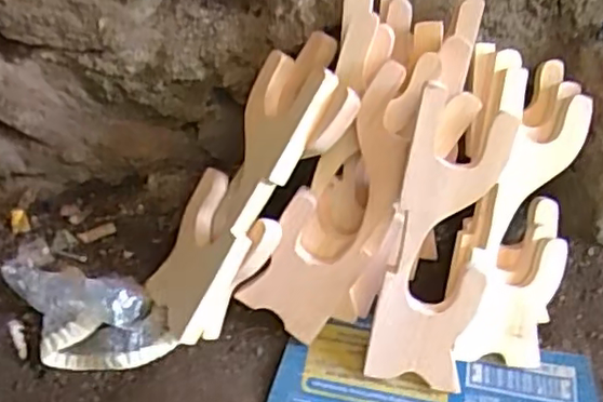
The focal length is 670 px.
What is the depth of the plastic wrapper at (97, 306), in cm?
51.5
